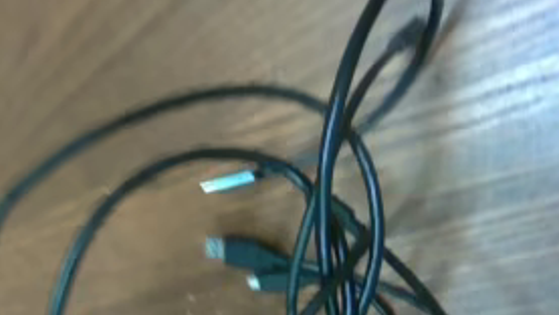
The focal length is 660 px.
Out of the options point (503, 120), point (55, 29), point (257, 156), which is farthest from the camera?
point (55, 29)

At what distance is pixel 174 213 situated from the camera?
390 millimetres

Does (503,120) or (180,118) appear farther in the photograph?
(180,118)

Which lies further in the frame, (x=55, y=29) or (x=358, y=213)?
(x=55, y=29)

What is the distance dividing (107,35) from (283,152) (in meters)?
0.138

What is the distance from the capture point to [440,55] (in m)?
0.325

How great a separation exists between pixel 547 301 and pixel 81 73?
0.953 ft

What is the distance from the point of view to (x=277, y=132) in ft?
1.183

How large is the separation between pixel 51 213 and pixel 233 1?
0.618 feet

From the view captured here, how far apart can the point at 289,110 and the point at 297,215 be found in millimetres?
56

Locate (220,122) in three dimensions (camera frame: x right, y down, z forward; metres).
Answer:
(-0.034, -0.020, 0.374)

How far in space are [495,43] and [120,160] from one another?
217 mm

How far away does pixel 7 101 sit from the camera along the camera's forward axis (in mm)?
445

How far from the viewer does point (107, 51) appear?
1.329 ft

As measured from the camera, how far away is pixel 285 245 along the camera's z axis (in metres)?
0.361

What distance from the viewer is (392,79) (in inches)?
13.17

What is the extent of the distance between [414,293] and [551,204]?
0.072m

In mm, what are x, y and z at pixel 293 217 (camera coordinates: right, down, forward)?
(7, 32, 359)

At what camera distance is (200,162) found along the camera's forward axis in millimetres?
380

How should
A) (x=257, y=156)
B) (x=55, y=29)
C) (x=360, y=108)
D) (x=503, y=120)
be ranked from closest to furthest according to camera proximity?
(x=503, y=120) → (x=360, y=108) → (x=257, y=156) → (x=55, y=29)

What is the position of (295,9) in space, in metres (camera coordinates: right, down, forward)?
(0.006, -0.075, 0.354)

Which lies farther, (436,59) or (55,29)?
(55,29)

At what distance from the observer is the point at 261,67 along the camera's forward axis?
363 millimetres
